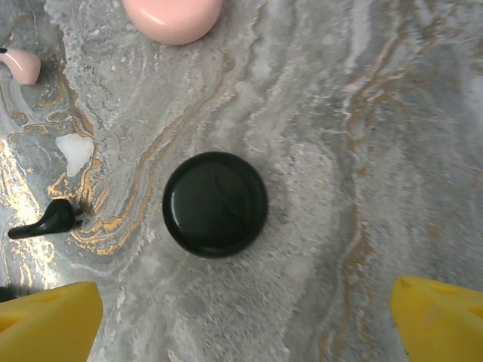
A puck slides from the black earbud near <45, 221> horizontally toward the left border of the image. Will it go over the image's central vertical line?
no
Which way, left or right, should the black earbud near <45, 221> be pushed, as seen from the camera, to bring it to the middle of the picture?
right
